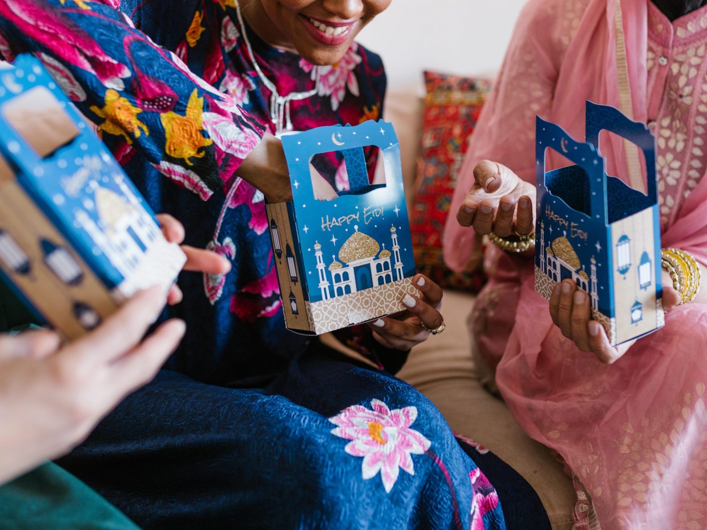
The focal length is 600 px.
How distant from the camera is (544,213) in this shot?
71 cm

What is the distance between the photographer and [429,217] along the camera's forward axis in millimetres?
1442

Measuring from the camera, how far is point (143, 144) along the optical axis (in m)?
0.64

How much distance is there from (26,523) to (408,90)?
137cm

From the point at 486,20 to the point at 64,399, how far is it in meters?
1.63

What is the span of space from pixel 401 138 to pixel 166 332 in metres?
1.18

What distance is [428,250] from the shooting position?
145 centimetres

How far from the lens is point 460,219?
0.80 metres

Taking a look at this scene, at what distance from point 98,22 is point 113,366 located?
0.37 metres

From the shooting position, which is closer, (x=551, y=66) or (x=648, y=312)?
(x=648, y=312)

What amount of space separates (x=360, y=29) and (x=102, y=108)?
42cm

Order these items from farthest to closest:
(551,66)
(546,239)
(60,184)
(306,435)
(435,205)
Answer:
1. (435,205)
2. (551,66)
3. (546,239)
4. (306,435)
5. (60,184)

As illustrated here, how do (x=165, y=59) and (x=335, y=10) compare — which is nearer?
(x=165, y=59)

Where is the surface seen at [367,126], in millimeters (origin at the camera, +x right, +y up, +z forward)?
(18, 173, 744)

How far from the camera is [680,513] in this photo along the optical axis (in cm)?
70

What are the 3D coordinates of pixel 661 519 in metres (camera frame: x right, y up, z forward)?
(0.36, -0.30, 0.70)

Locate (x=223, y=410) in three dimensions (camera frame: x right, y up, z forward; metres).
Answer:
(-0.15, -0.17, 0.68)

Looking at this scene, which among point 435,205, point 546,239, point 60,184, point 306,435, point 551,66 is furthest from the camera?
point 435,205

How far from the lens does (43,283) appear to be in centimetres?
46

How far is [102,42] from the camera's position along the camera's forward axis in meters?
0.60

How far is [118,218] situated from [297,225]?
23 cm

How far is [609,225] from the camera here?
602 millimetres
